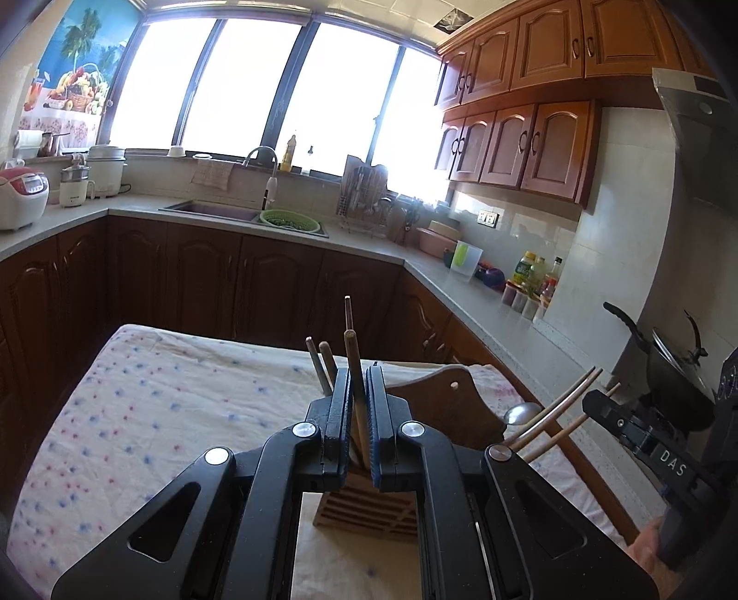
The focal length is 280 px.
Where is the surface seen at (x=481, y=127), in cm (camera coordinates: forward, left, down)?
(118.1, -66.5, -92.0)

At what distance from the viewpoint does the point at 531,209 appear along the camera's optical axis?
118.2 centimetres

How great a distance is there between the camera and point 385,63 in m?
1.449

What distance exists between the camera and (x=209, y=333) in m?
1.237

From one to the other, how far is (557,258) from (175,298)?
5.596ft

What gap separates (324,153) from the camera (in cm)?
165.4

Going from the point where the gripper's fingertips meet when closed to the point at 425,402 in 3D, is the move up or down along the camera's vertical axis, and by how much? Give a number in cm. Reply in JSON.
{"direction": "down", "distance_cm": 4.6}

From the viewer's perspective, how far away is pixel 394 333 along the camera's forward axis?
1.240 meters

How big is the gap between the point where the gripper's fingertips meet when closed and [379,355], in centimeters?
124.8

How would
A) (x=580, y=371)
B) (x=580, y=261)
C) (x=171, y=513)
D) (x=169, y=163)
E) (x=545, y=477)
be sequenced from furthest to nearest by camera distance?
(x=169, y=163), (x=580, y=261), (x=580, y=371), (x=545, y=477), (x=171, y=513)

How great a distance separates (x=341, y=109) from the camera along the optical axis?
155.9cm

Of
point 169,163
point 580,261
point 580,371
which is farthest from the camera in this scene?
point 169,163

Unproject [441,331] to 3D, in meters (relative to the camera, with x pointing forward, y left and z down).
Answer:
(0.905, -0.285, 0.092)

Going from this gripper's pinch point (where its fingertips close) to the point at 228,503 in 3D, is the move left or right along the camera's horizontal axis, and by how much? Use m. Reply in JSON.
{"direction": "left", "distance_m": 0.031}

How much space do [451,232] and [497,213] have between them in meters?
0.314

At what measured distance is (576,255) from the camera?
71.6 cm

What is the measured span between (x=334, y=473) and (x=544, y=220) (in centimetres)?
143.5

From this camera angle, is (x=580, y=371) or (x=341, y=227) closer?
(x=580, y=371)

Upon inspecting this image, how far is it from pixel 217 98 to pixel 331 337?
5.633 feet

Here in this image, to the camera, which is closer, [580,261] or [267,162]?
[580,261]

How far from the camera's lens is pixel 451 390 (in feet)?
0.699

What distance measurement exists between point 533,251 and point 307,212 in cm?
124.0

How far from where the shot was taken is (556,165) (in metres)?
0.750

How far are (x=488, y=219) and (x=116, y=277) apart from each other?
2.049 metres

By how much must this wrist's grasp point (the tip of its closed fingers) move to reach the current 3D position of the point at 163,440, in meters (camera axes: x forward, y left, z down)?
(0.111, 0.217, 0.121)

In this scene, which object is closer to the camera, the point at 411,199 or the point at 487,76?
the point at 487,76

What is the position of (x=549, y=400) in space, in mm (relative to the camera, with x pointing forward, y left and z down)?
(451, -391, 197)
